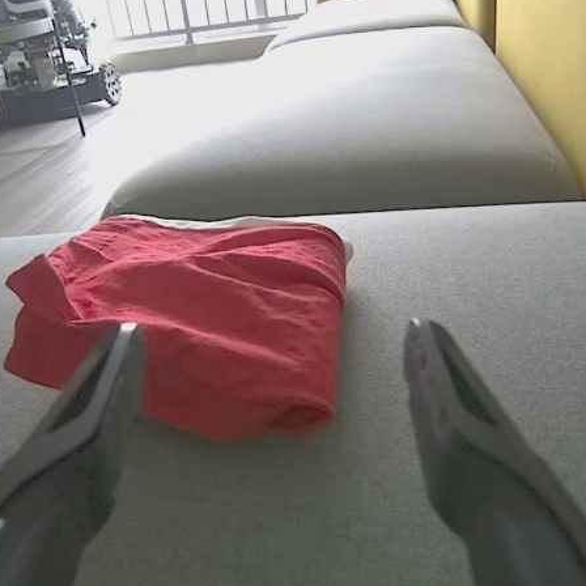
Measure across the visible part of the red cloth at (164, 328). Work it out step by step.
Physical size ≈ 14.8 cm
Opposite edges: (15, 322), (338, 335)
Size in the image = √((338 − 15)² + (335 − 322)²) = 323 px
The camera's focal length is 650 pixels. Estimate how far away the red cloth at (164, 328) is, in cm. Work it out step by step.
Depth = focal length × physical size / size in the image = 650 × 14.8 / 323 = 29.8 cm
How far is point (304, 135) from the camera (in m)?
0.810
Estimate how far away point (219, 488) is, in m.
0.268
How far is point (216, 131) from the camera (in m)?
0.885
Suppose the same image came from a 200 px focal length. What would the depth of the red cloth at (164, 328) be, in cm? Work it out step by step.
Depth = focal length × physical size / size in the image = 200 × 14.8 / 323 = 9.2 cm
